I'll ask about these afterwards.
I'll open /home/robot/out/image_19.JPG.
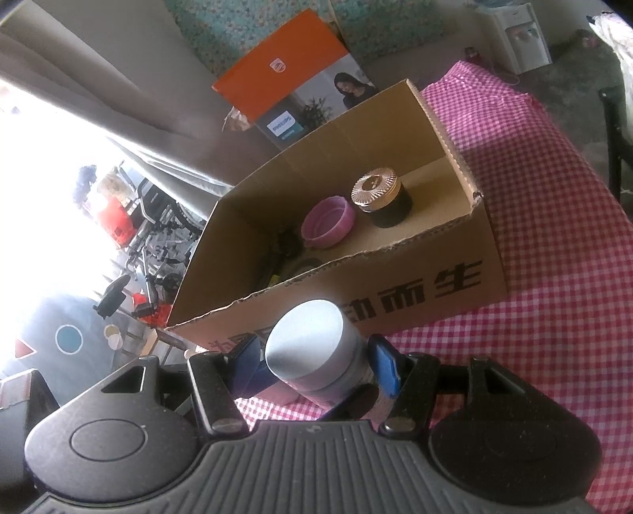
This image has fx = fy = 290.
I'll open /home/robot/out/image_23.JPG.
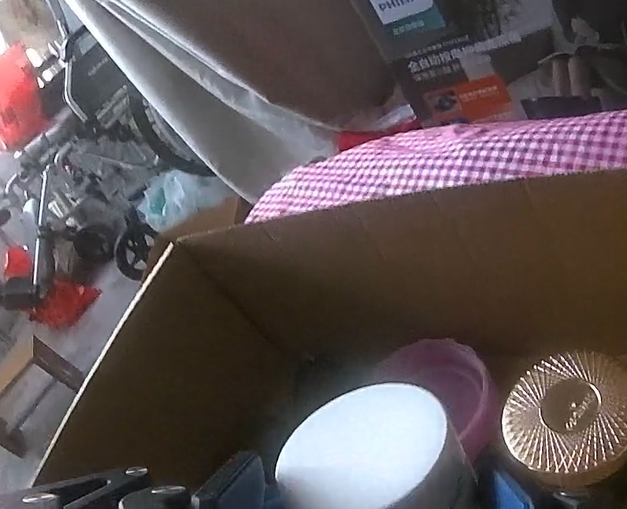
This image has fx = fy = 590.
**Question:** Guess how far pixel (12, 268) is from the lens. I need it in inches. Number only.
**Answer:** 61.7

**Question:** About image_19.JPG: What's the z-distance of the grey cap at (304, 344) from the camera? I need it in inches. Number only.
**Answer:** 4.9

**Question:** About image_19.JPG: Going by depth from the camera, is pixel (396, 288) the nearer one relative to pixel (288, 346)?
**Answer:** Nope

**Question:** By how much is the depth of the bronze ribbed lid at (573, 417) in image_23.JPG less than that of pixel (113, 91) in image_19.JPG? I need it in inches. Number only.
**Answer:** 26.2

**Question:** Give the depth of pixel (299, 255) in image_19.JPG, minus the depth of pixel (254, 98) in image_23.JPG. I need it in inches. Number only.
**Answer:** -32.5

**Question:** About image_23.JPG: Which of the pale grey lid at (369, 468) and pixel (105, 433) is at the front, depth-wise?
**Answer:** pale grey lid at (369, 468)

